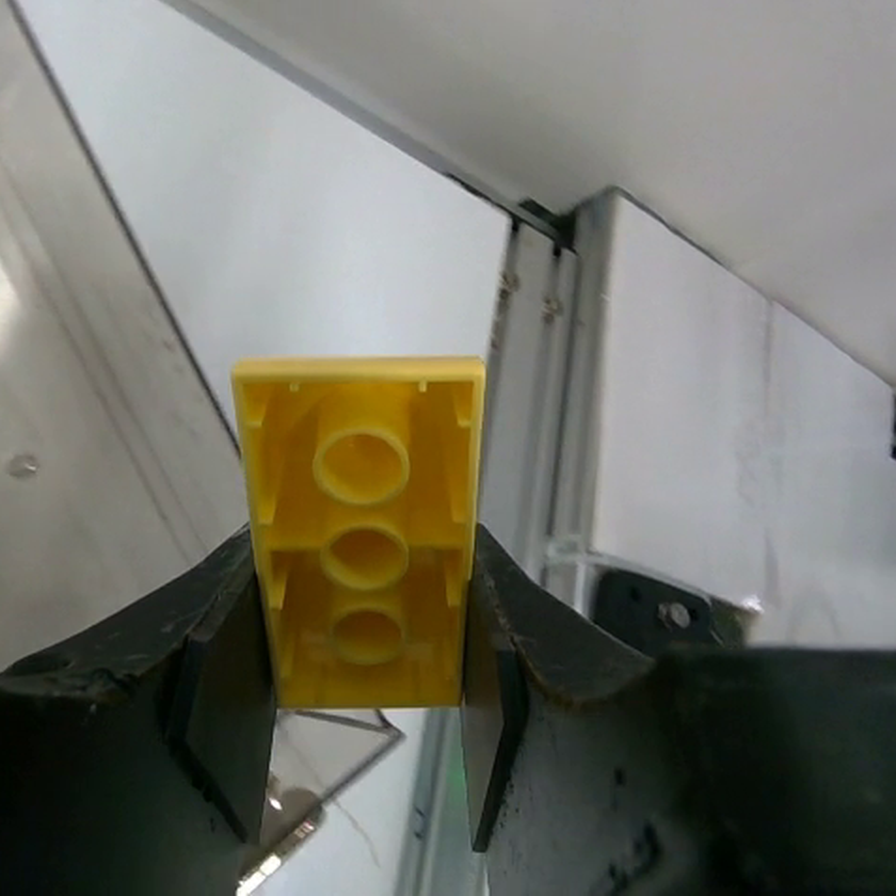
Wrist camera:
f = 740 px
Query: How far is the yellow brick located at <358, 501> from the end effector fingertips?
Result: 40 millimeters.
